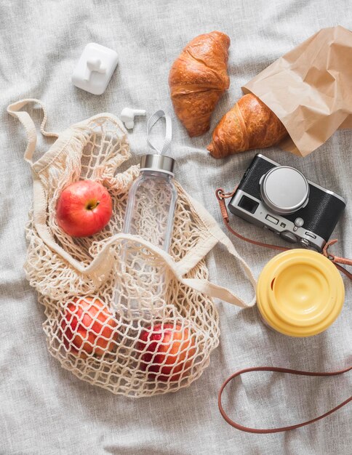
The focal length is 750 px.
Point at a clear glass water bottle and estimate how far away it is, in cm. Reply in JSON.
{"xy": [150, 228], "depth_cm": 96.8}
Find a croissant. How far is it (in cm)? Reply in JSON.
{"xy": [199, 80], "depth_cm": 94.9}
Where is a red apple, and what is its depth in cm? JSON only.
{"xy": [88, 328], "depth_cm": 91.1}
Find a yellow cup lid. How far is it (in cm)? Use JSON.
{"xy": [300, 293], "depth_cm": 95.4}
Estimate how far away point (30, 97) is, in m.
0.991
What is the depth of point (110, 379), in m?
0.970
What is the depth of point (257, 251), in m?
1.000
